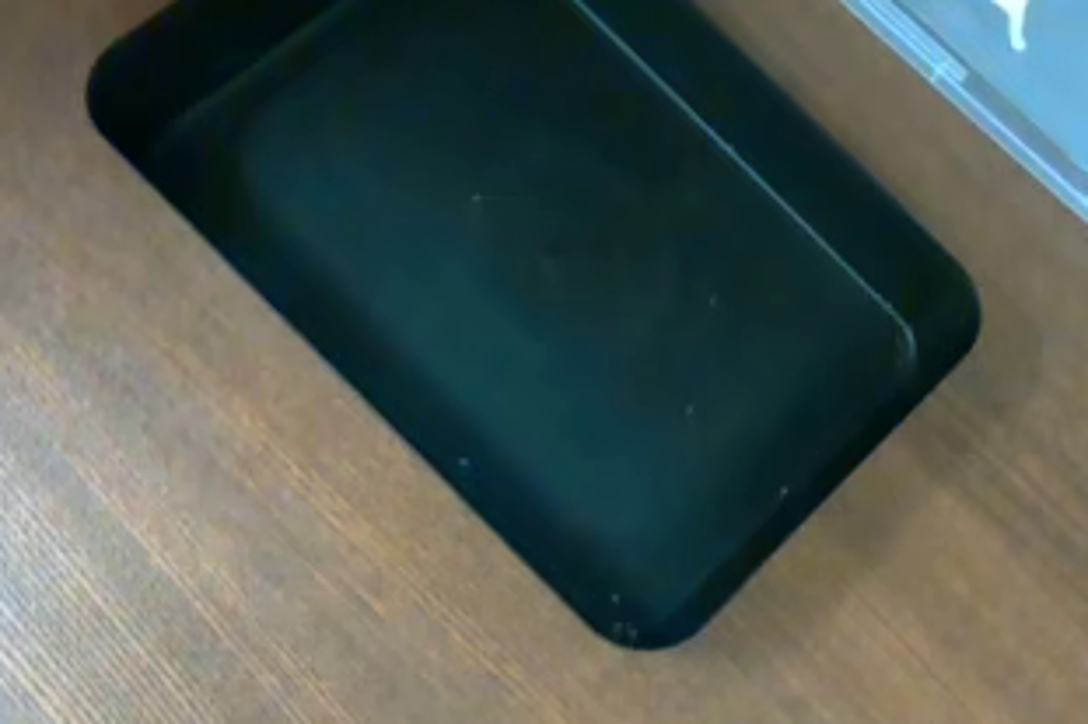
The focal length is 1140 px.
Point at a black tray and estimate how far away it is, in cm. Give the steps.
Location: (502, 173)
Opposite edges: (356, 386), (715, 28)
Span in pixels = sqrt((715 - 356)^2 + (386 - 28)^2) = 507 px
Real span: about 19.1 cm
Depth = focal length * real span / span in pixels = 1140 * 19.1 / 507 = 42.9 cm
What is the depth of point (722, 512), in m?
0.412
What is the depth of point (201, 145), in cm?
40.2
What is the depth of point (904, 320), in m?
0.437
